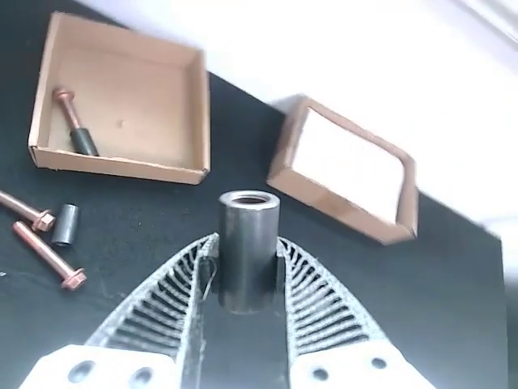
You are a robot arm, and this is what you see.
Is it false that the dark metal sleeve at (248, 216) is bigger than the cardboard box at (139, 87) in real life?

Yes.

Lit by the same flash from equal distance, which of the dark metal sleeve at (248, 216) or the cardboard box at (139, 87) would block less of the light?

The dark metal sleeve.

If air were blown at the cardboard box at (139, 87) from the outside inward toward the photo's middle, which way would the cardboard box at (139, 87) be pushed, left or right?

Right.

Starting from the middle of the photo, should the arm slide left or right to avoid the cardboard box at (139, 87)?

Right.

